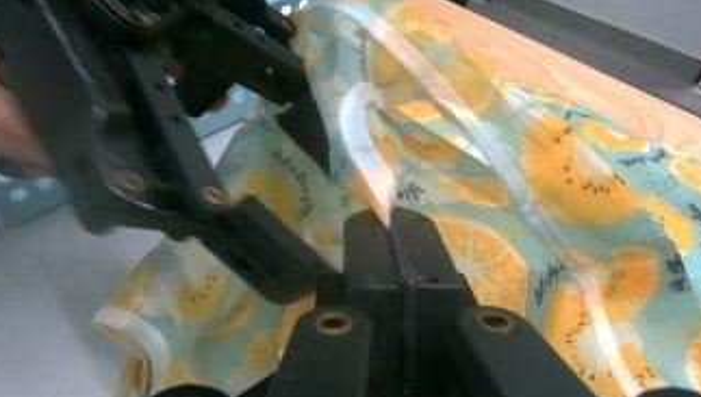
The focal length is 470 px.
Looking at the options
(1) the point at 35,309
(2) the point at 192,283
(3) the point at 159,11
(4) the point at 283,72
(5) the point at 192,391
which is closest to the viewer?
(5) the point at 192,391

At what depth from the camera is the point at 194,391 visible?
2.31 inches

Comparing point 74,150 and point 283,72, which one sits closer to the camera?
point 74,150

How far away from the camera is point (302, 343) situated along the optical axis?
6.5 centimetres

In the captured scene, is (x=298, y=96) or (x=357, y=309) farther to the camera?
(x=298, y=96)

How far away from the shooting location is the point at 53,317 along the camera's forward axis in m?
0.242

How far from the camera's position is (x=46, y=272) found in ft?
0.859

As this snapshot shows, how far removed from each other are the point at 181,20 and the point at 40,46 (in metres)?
0.050

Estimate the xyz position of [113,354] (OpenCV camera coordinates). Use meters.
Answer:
(-0.117, 0.078, 0.228)

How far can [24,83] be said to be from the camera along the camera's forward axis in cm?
11.6

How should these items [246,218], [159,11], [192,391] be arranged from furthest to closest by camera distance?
[159,11]
[246,218]
[192,391]

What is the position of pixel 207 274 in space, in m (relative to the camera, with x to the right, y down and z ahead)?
(-0.063, 0.033, 0.204)

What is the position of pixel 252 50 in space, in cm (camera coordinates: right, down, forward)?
(-3.5, -5.2, 16.9)

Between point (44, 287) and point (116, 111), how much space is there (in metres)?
0.193

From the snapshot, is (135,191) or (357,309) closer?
(357,309)

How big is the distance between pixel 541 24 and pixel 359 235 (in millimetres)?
1844

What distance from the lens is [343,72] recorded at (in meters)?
0.163

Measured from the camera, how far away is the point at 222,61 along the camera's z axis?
17.0 cm

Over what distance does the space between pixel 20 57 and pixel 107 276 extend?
0.173 meters

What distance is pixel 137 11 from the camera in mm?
135

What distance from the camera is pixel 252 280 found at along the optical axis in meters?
0.126

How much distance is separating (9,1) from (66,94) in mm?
26

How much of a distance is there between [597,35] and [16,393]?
1.786 metres
